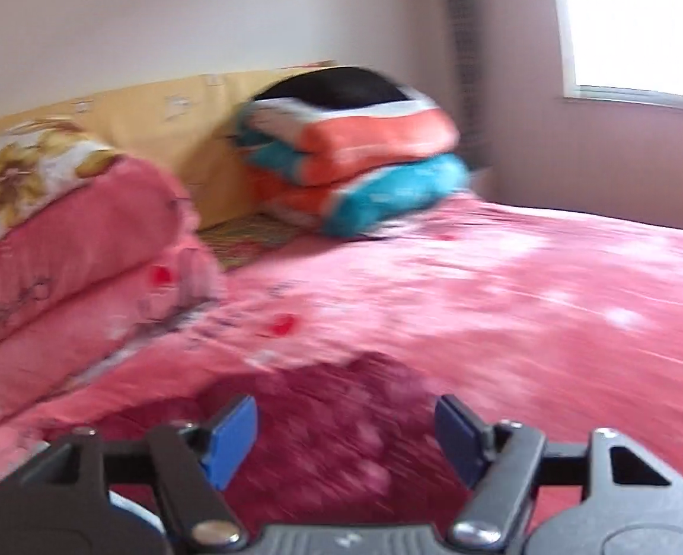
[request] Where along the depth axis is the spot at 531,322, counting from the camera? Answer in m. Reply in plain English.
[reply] The spot at 531,322 sits 0.659 meters from the camera.
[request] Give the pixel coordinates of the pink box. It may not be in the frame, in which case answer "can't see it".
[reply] can't see it
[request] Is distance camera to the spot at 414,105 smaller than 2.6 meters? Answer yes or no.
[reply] Yes.
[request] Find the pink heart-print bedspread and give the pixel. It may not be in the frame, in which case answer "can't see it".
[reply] 557,311
